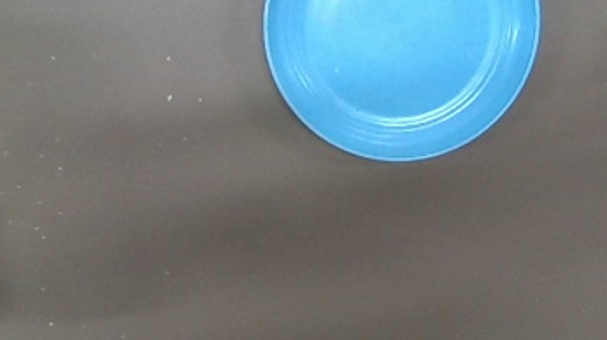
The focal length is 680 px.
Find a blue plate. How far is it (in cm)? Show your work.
Location: (402, 11)
Edges: (265, 21), (539, 21)
Size in the image = 539 - 265 = 274 px
Real size: about 19.8 cm
Distance from the camera = focal length * real size / size in the image = 680 * 19.8 / 274 = 49.1 cm
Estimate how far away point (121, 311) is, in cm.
55.2
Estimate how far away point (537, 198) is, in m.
0.542
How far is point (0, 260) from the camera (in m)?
0.539
